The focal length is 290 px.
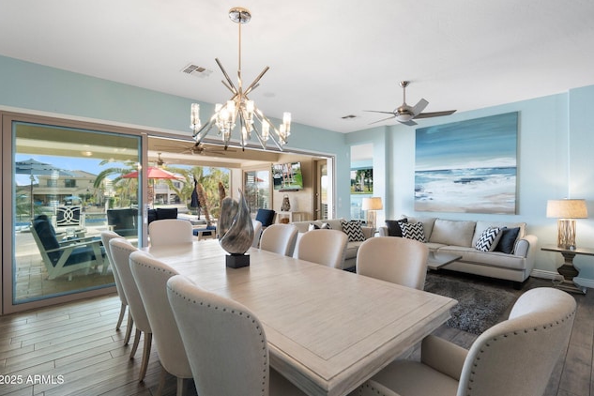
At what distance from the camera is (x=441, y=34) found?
2.54 metres

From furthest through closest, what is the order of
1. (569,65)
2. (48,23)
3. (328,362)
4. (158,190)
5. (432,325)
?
(158,190) > (569,65) > (48,23) > (432,325) > (328,362)

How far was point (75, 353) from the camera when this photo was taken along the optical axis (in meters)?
2.23

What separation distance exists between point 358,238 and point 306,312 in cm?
379

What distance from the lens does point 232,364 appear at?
0.85 meters

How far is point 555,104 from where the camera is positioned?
4.11 metres

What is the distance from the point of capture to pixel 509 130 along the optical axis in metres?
4.47

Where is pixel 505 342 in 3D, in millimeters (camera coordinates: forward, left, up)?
(674, -488, -338)

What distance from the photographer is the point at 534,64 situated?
3.13 metres

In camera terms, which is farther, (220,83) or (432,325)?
(220,83)

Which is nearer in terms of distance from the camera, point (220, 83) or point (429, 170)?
point (220, 83)

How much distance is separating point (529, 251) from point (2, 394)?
5308 millimetres

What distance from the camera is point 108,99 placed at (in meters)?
3.51

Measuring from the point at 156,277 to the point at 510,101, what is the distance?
17.6ft

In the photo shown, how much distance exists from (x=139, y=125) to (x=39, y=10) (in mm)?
1635

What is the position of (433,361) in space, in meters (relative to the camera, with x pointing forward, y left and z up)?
(1.31, -0.62, -0.75)

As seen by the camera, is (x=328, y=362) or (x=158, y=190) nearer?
(x=328, y=362)

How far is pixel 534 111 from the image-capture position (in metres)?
4.29

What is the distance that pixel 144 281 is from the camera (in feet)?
4.30

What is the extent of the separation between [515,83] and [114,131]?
5194 mm

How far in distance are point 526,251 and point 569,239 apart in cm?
66

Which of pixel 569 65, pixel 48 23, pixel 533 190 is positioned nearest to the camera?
pixel 48 23

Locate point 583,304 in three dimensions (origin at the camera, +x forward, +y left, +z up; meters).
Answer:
(3.25, -3.23, -1.20)
